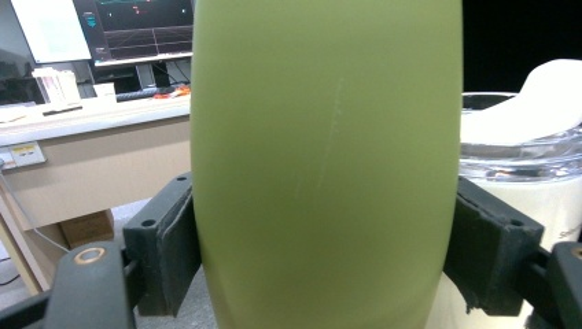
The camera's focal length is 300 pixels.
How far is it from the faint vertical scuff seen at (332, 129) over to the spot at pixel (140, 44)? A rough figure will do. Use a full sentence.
As the crow flies, the faint vertical scuff seen at (332, 129) to the spot at pixel (140, 44) is 1653 mm.
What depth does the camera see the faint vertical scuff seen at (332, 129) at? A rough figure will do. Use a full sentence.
The distance from the camera to the faint vertical scuff seen at (332, 129) is 54 mm.
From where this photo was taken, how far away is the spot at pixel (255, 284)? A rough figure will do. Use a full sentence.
The scene depth at the spot at pixel (255, 284) is 67 mm.
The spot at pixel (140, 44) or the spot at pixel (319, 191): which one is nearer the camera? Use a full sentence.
Looking at the spot at pixel (140, 44) and the spot at pixel (319, 191), what sits nearer the lens is the spot at pixel (319, 191).
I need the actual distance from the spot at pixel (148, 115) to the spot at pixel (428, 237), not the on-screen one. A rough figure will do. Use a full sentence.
The Euclidean distance from the spot at pixel (148, 115) to the spot at pixel (428, 237) measures 1303 mm.
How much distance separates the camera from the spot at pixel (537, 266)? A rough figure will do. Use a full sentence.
In camera coordinates, the spot at pixel (537, 266) has a depth of 66 mm.
